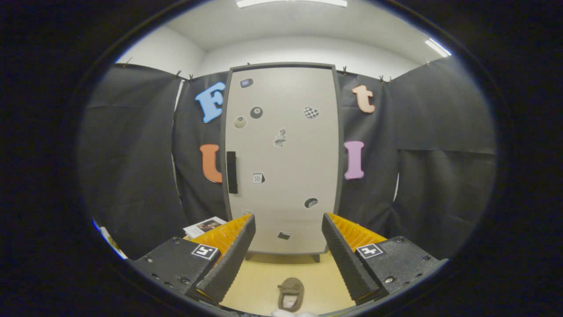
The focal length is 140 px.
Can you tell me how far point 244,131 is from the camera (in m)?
0.468

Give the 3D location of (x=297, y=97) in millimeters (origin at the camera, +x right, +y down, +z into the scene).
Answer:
(43, -255, 451)

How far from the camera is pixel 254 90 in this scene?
45.5 centimetres

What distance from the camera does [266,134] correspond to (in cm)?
46.6

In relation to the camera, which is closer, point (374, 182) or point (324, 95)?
point (324, 95)

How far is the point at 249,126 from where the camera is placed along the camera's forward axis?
46.6 centimetres

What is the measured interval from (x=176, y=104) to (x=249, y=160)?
4.129ft

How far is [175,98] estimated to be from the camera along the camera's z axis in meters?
0.888

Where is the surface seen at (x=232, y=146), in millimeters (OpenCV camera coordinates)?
(-186, -59, 474)

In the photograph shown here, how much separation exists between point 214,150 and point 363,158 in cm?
120.6

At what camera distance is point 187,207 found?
41.07 inches

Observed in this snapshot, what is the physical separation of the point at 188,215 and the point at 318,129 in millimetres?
1414

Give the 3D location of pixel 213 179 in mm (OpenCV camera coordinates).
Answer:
(-577, 173, 1015)

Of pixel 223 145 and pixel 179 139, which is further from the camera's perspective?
pixel 179 139

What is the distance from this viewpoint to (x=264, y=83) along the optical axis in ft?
1.480

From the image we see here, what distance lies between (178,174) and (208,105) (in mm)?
755

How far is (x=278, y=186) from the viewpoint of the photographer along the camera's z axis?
47.8 centimetres

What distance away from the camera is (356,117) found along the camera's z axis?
102.0 centimetres

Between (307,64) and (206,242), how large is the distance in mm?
631

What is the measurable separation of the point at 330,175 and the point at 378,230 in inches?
48.33

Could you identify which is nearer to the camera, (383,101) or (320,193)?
(320,193)
